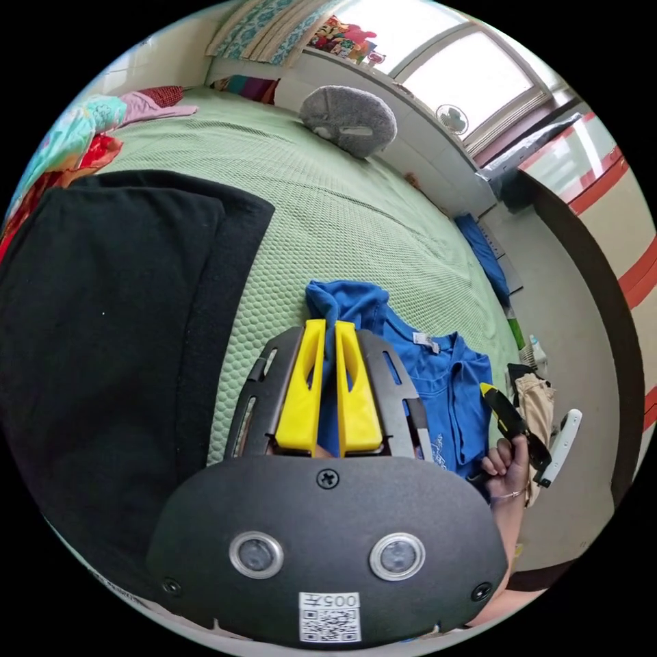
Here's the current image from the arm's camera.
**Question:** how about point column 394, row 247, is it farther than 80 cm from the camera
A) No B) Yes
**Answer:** A

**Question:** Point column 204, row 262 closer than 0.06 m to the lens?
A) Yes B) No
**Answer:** B

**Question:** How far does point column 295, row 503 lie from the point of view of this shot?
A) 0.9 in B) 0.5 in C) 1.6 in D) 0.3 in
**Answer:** C

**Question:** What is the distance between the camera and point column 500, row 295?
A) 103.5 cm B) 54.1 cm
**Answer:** A

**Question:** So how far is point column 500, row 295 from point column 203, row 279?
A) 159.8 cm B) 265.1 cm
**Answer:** A

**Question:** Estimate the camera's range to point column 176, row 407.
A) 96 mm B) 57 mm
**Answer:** A

